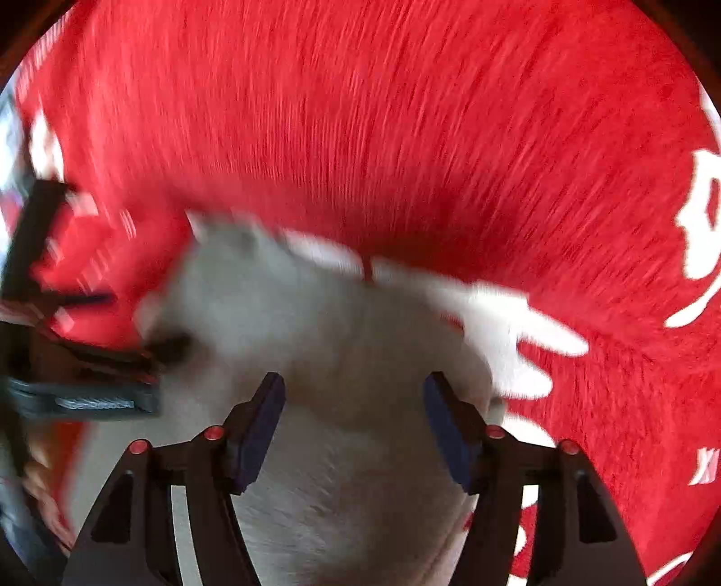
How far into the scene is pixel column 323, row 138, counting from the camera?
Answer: Maybe 9.8 cm.
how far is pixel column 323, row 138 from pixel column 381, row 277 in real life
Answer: Estimated: 10.8 cm.
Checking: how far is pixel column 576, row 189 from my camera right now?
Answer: 7.1 cm, roughly.
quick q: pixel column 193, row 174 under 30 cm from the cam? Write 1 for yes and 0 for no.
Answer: 1
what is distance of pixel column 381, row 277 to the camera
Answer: Pixel column 381, row 277 sits about 18.9 cm away.
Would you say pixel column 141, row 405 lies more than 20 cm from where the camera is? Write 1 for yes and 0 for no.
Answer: 0
